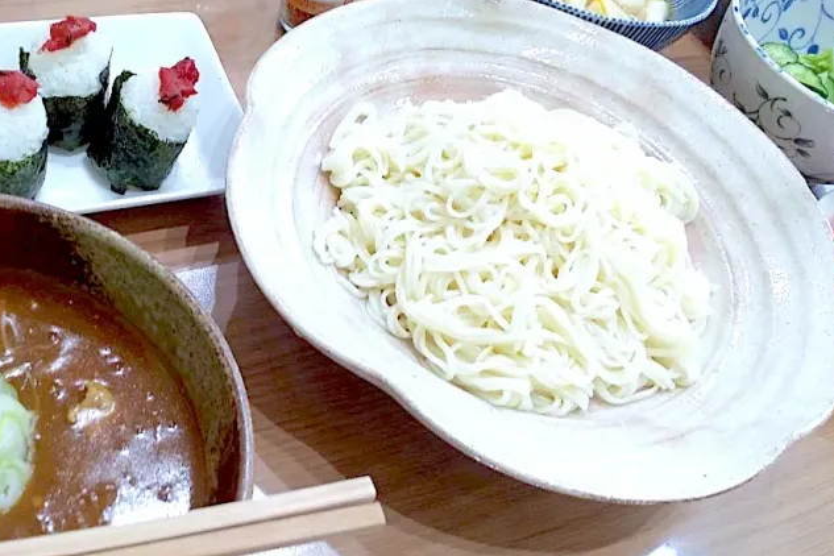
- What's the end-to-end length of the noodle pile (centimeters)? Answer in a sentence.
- I'd say 16.9 cm.
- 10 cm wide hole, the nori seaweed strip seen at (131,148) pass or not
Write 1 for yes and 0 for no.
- 1
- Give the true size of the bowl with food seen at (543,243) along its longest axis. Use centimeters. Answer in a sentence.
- It measures roughly 27.3 cm.
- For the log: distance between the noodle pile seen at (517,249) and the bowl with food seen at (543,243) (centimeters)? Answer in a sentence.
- I'd say 1.3 cm.
